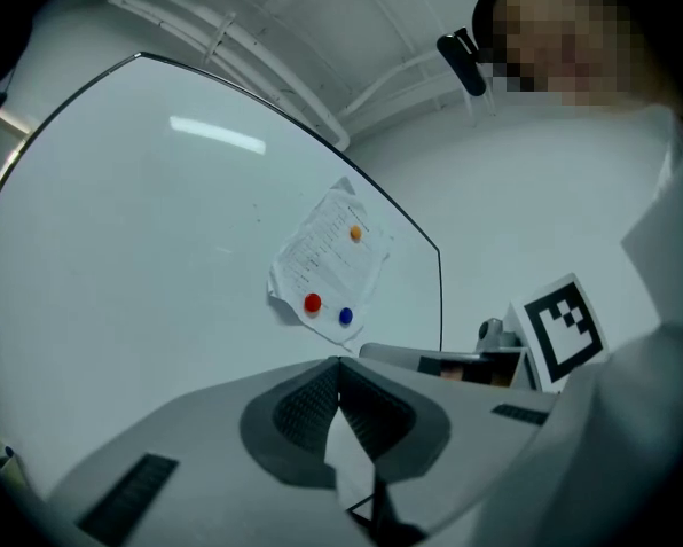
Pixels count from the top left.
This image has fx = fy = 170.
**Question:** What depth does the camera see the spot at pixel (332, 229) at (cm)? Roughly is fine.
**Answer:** 32 centimeters

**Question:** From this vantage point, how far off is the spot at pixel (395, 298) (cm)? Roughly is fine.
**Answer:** 43 centimeters

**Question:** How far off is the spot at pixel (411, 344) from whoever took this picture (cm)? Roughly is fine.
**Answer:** 45 centimeters

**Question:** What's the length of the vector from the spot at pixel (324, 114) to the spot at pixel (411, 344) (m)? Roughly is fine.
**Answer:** 1.60 meters

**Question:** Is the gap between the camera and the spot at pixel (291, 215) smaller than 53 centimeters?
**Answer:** yes

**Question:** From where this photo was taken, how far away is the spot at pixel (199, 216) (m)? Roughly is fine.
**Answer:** 0.17 meters

